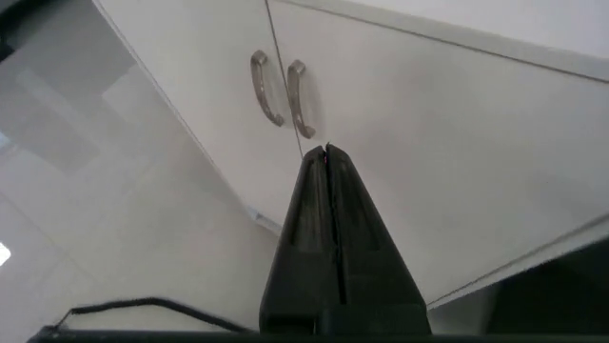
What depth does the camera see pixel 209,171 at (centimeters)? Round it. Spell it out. Ninety-five centimetres.
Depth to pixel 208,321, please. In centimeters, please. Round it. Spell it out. Seventy-six centimetres.
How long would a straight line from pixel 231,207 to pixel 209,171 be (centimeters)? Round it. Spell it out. Thirteen centimetres.
